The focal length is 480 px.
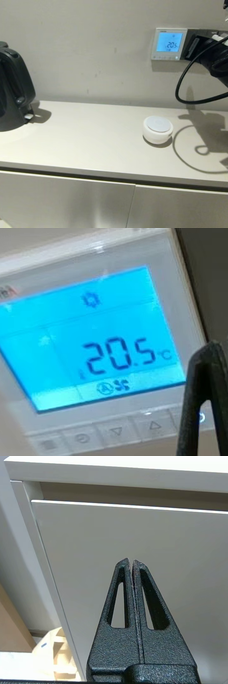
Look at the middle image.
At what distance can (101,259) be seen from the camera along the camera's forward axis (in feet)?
0.607

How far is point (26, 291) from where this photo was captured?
198 millimetres

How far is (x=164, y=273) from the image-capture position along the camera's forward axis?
0.183 meters

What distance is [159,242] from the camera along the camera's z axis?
177 mm

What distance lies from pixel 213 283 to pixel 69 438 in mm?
102

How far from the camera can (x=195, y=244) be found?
0.180 meters

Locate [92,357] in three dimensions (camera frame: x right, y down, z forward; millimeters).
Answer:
(-9, 7, 207)

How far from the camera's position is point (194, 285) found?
0.613 ft

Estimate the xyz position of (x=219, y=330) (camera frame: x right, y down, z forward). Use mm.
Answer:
(43, -5, 193)

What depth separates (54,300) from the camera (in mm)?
197

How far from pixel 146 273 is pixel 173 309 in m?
0.018

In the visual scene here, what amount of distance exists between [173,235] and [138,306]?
3.1 centimetres

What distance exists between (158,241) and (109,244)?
0.018 meters

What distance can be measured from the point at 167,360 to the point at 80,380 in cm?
4.1

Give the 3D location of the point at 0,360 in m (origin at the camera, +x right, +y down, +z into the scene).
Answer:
(-0.049, 0.009, 0.219)

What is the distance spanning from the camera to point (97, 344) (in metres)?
0.203

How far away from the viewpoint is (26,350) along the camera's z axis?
0.212 m
